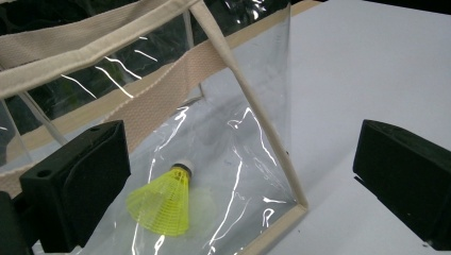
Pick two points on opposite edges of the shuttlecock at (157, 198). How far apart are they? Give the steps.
Actual span ≈ 5.8 cm
Opposite edges: (157, 232), (158, 176)
Apparent span = √((158 − 157)² + (232 − 176)²) = 56 px
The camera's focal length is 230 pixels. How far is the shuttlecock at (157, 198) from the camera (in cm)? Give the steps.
Distance = focal length × actual span / apparent span = 230 × 5.8 / 56 = 23.8 cm
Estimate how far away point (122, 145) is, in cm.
8.4
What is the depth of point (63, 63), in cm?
12.1
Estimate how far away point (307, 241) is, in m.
0.209
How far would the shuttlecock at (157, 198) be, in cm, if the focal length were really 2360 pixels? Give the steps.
Distance = focal length × actual span / apparent span = 2360 × 5.8 / 56 = 244.4 cm
